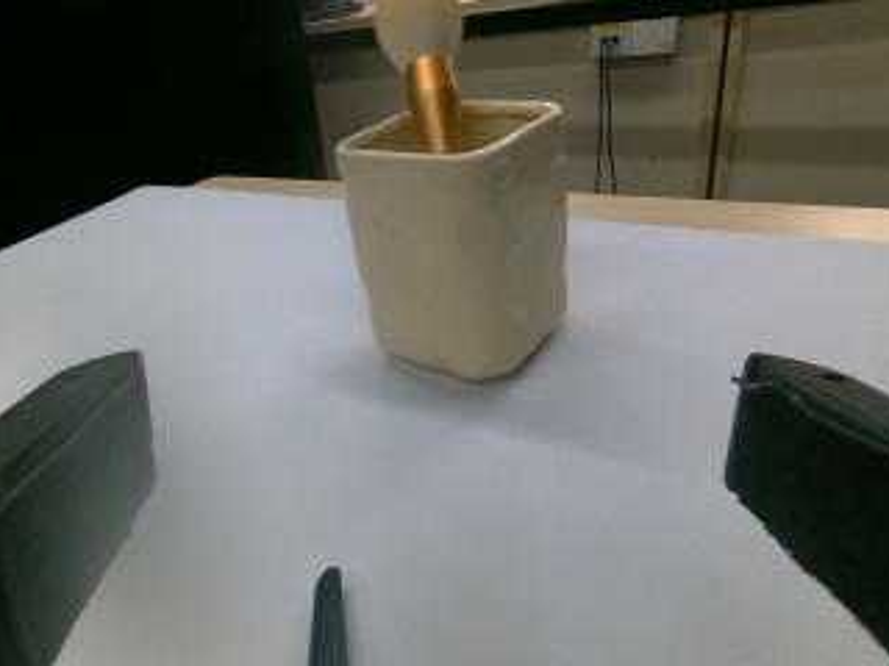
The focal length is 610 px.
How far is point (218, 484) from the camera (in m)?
0.253
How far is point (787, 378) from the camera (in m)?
0.078
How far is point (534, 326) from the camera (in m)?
0.278
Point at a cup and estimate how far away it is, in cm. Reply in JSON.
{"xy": [459, 251], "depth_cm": 24.0}
